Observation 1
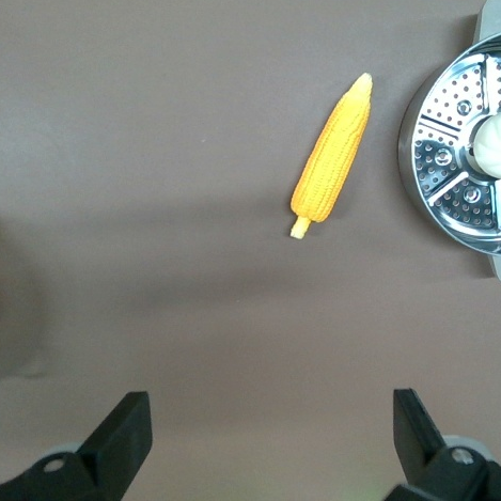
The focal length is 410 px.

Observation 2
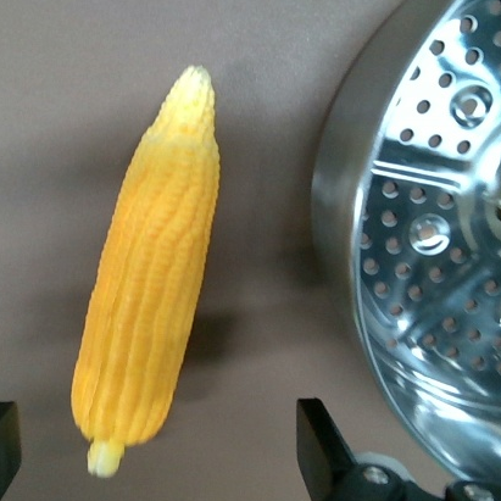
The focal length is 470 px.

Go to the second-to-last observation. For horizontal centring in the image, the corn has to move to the left.
